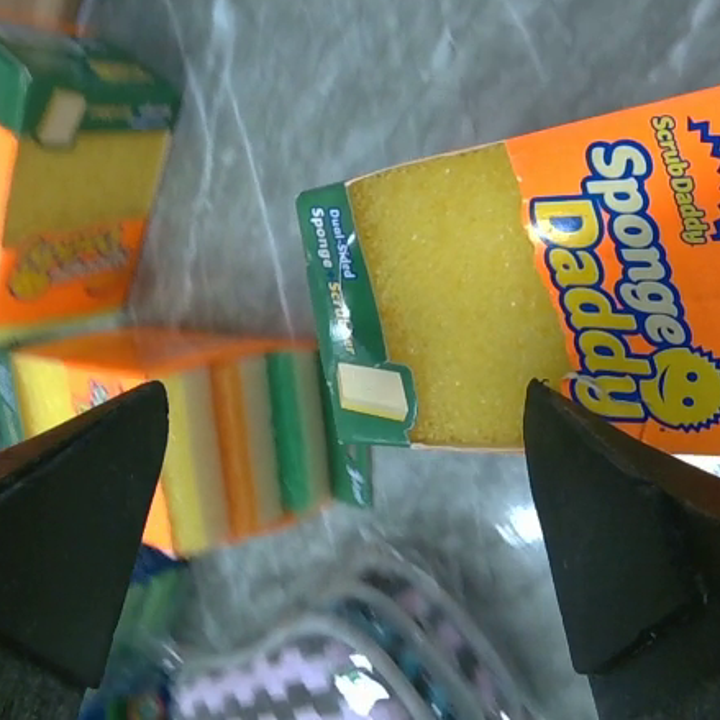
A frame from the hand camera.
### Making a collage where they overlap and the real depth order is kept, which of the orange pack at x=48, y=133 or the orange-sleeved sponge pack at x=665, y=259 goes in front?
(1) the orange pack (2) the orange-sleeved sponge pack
2

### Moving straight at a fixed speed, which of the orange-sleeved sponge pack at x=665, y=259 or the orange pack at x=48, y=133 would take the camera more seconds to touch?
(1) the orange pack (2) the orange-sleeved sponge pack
1

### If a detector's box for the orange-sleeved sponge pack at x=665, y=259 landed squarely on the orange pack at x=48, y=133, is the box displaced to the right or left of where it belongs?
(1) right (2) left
2

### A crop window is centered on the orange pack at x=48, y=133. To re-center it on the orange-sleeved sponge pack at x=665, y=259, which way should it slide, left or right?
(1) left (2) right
2

